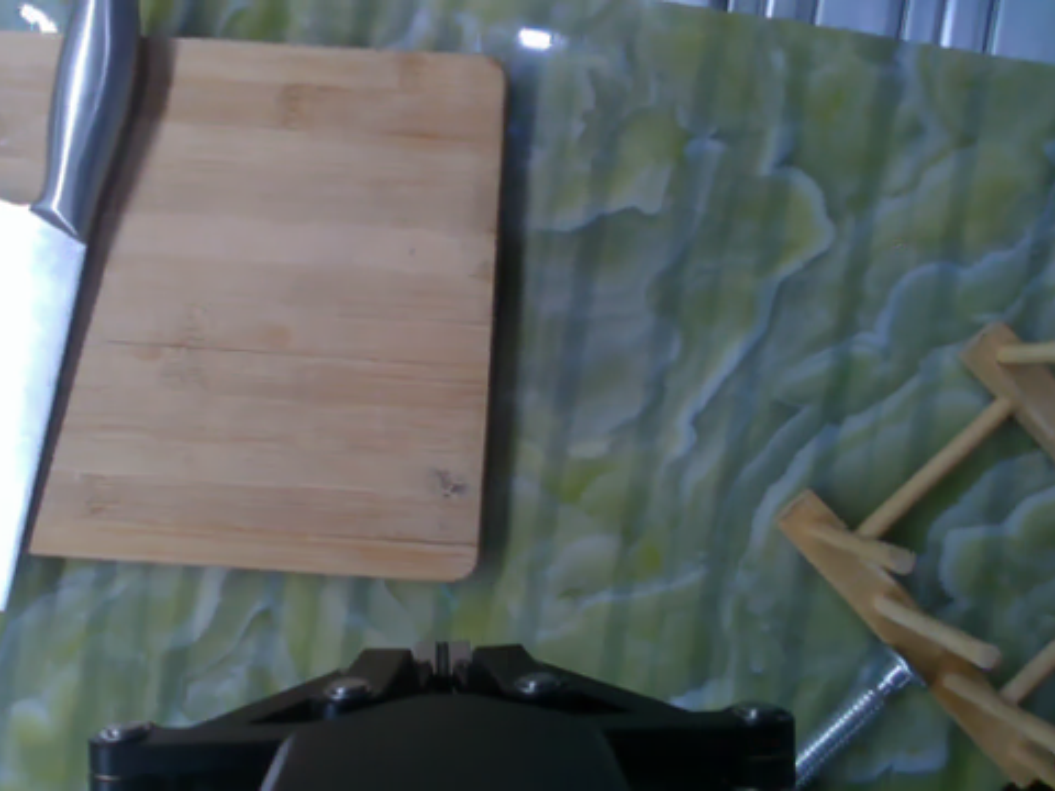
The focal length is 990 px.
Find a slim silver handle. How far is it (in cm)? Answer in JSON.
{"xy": [95, 69], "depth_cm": 43.0}
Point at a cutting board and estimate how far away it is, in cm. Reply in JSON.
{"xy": [271, 447], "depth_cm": 44.9}
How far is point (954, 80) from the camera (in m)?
0.450
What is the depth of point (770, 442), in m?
0.456
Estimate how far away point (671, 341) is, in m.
0.458
